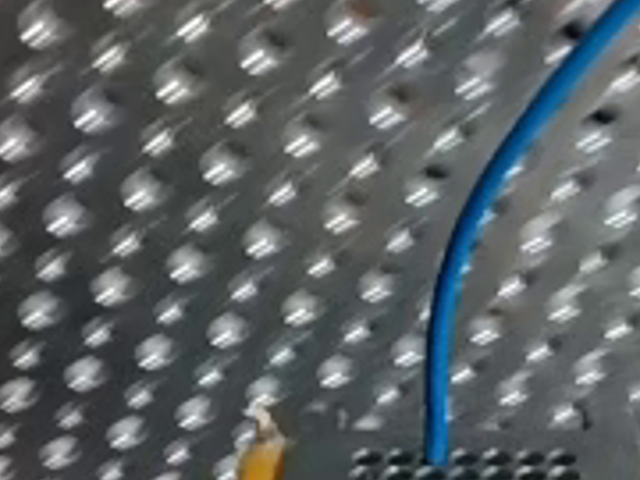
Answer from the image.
nearer of the point at (528, 48) and the point at (467, 407):
the point at (528, 48)
point-to-point distance the point at (176, 403)–the point at (471, 268):
0.08 metres
3D dist the point at (37, 83) to the point at (392, 208):
0.08 metres
